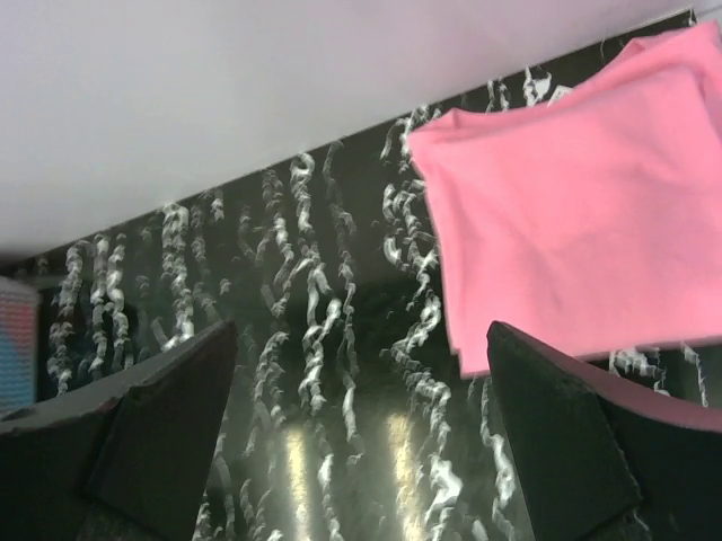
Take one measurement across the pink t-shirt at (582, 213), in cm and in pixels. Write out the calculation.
Real size ≈ 20.9 cm
Edges: (565, 97), (603, 350)
Apparent size = √((603 − 565)² + (350 − 97)²) = 256 px
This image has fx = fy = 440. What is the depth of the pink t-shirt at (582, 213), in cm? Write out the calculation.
Distance = focal length × real size / apparent size = 440 × 20.9 / 256 = 35.9 cm
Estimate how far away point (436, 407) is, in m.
0.400
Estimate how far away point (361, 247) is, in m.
0.454
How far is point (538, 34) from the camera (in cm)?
35.3
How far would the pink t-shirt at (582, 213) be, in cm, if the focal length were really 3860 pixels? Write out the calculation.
Distance = focal length × real size / apparent size = 3860 × 20.9 / 256 = 315.1 cm
